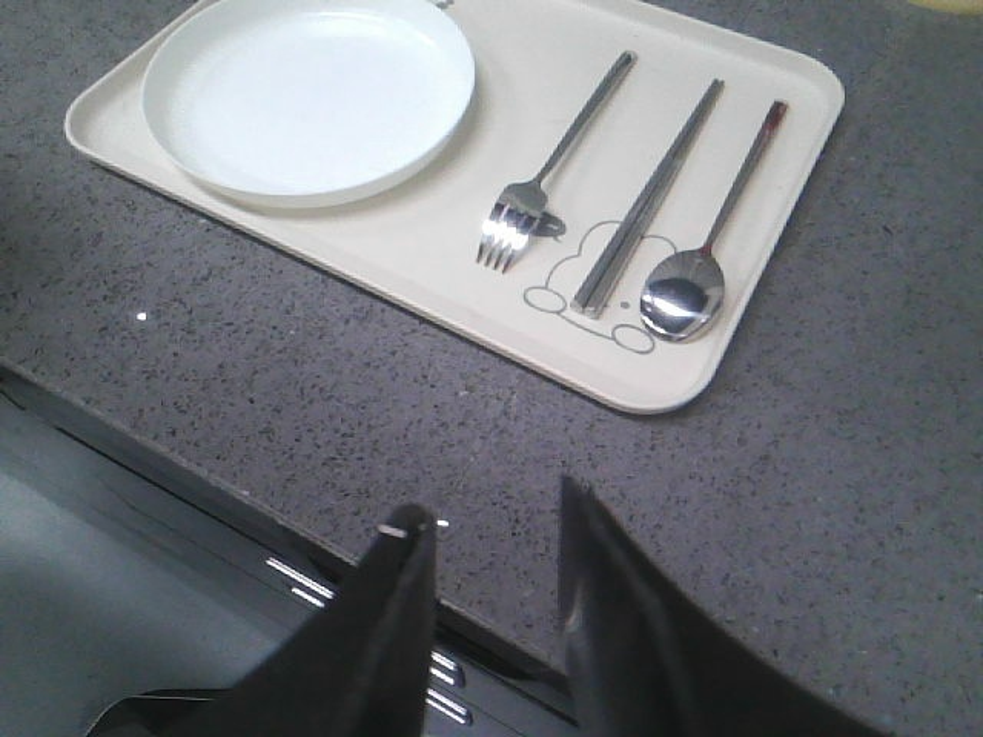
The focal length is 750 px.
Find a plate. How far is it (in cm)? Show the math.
Location: (287, 103)
Opposite edges: (142, 103), (467, 103)
Span in pixels = 467 - 142 = 325 px
Physical span: about 18.1 cm
Depth = focal length * physical span / span in pixels = 750 * 18.1 / 325 = 41.8 cm
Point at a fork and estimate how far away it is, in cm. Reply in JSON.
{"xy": [516, 218], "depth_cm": 39.2}
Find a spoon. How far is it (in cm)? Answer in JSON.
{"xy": [684, 287], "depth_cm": 36.3}
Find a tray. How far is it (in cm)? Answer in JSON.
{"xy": [404, 241], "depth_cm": 38.8}
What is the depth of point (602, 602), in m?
0.086
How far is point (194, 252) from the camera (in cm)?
38.5
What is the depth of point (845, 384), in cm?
34.4
